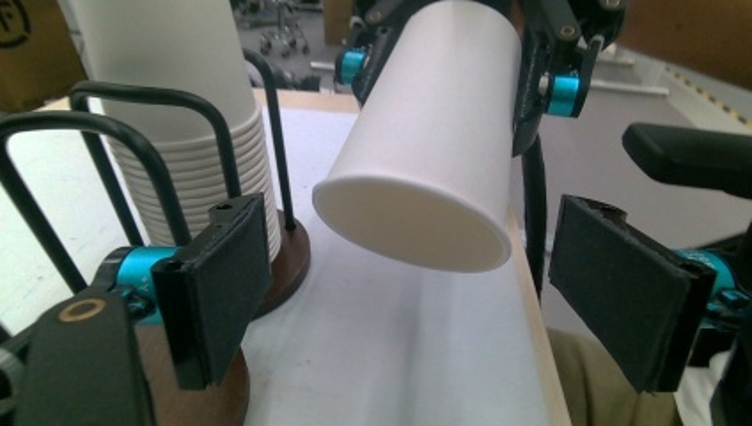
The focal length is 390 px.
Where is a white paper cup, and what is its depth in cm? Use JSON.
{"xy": [410, 196], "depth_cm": 11.1}
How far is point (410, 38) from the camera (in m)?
0.15
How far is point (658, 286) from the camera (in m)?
0.07
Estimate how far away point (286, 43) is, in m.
3.13
